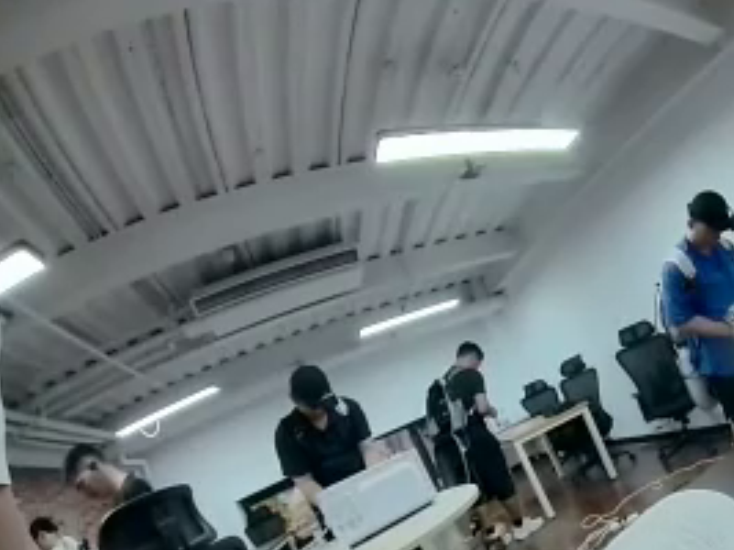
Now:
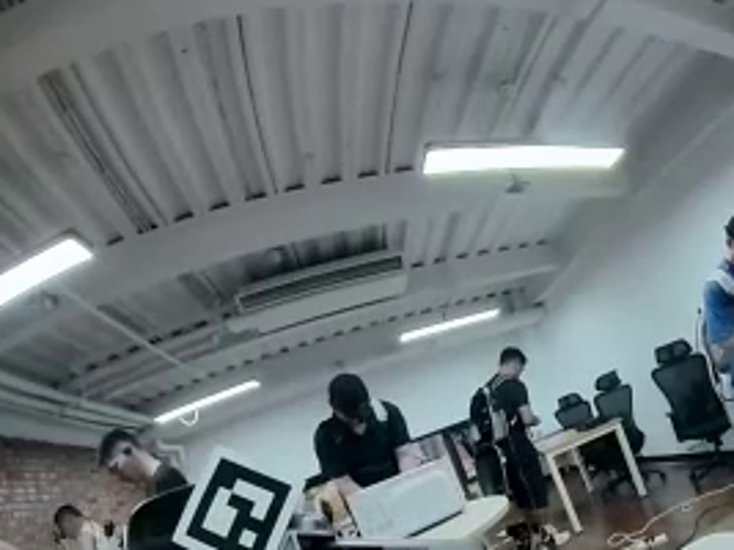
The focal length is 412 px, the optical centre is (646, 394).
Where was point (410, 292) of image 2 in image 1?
[367, 286]
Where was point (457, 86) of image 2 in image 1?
[408, 73]
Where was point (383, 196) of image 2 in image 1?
[336, 188]
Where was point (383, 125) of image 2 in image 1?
[334, 115]
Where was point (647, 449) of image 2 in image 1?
[615, 432]
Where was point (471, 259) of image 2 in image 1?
[428, 249]
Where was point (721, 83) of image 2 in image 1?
[675, 63]
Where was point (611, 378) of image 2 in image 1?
[576, 362]
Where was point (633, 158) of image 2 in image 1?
[589, 139]
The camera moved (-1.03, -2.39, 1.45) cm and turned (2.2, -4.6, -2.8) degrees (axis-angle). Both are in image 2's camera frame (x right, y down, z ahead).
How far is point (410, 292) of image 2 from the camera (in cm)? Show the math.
Match in image 1: (367, 286)
Lens distortion: too large to triangulate
Depth ≈ 391.2 cm
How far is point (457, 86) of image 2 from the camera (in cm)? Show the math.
Match in image 1: (408, 73)
Lens distortion: too large to triangulate
Depth ≈ 197.0 cm
